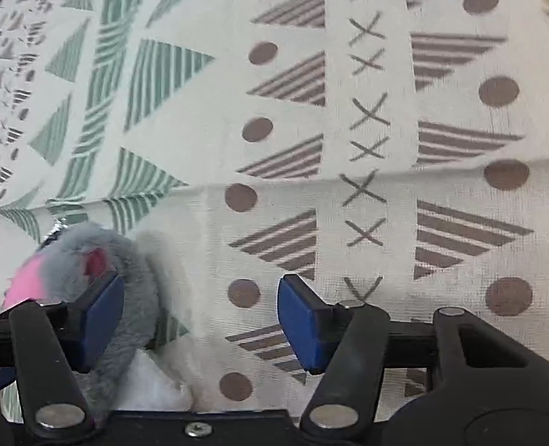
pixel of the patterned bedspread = (310, 70)
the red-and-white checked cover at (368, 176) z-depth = red-and-white checked cover not visible
